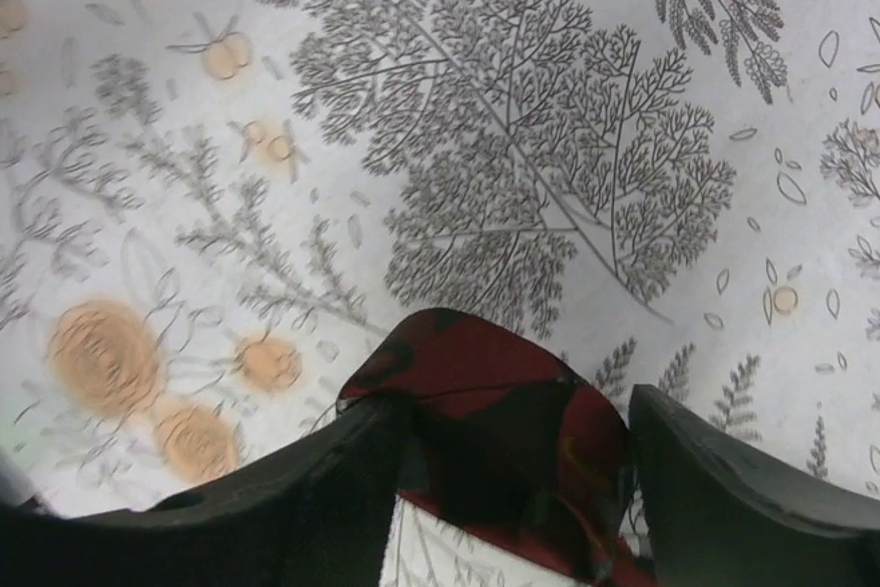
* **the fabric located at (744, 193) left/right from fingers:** 64 millimetres right.
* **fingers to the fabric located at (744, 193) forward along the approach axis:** 55 millimetres.
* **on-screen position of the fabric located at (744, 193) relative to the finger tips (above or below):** Above.
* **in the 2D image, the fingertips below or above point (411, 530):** Above.
